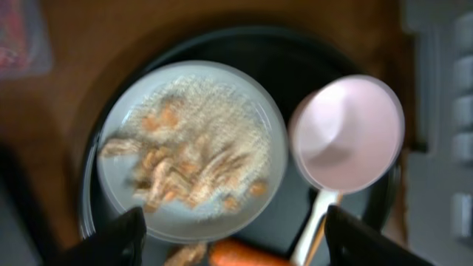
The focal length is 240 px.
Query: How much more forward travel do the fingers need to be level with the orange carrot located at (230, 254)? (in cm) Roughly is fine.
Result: About 11 centimetres.
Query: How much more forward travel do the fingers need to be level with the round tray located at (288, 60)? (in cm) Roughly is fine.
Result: About 20 centimetres.
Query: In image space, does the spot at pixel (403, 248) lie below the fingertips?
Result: Yes.
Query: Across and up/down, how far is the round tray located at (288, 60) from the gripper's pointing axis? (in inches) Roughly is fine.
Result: The in-plane displacement from the gripper axis to the round tray located at (288, 60) amounts to 2 inches right and 1 inch up.
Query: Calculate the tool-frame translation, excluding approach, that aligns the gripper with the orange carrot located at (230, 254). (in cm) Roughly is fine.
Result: It's 1 centimetre left and 16 centimetres down in the gripper's frame.
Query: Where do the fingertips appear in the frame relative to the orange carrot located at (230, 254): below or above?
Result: In the frame, the fingertips are above the orange carrot located at (230, 254).
